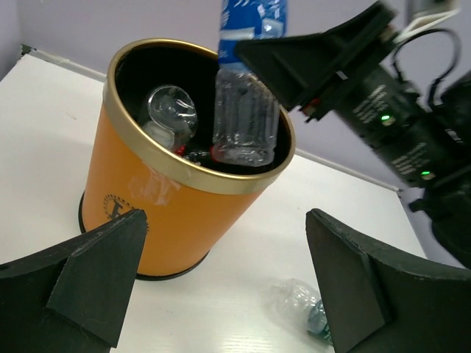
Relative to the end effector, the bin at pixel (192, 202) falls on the left.
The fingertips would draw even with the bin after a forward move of 0.082 metres.
